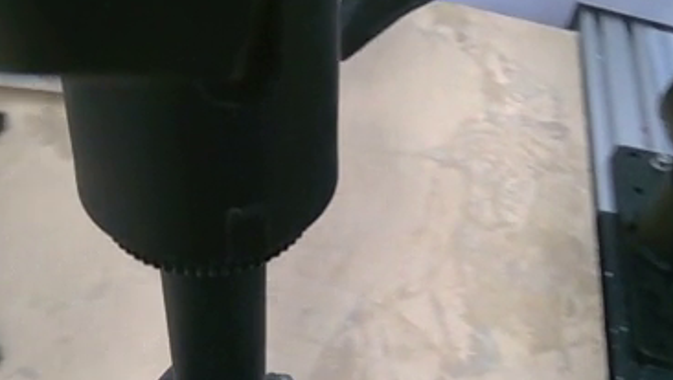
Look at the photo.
- Which object, the point at x=383, y=133 or the point at x=177, y=190, has more distance to the camera?
- the point at x=383, y=133
- Next: the point at x=427, y=188 or the point at x=488, y=10, which is closer to the camera?
- the point at x=427, y=188
- From where this photo was taken, how far away is the point at x=234, y=199? I need it in mm.
- roughly 69 mm
